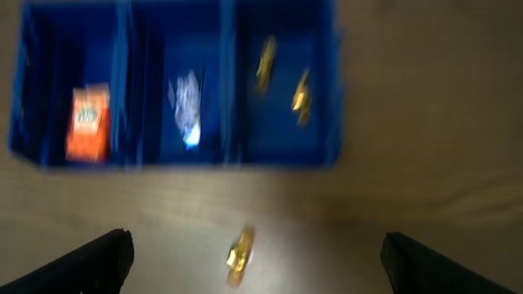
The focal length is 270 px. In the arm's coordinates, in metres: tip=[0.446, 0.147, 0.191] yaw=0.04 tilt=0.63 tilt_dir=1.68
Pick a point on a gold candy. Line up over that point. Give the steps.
Gold candy: pixel (264, 73)
Going straight down, the gripper lands at: (269, 200)
Gap right in the image ≈ -0.009 m
Gap up in the image ≈ 0.147 m
Image right, in the arm's axes = (cos(yaw), sin(yaw)) = (cos(0.04), sin(0.04)) = (0.999, 0.040)
Image up, in the arm's axes = (-sin(yaw), cos(yaw)) = (-0.040, 0.999)
Move = gap right × image right + gap up × image up = -0.009 × (0.999, 0.040) + 0.147 × (-0.040, 0.999) = (-0.015, 0.146) m
Target = tip + move = (0.446, 0.147) + (-0.015, 0.146) = (0.431, 0.293) m
Distance to move = √((-0.015)² + 0.146²) = 0.147 m
Lined up to begin with (within 0.02 m)? 0.147 ≥ 0.02, so no
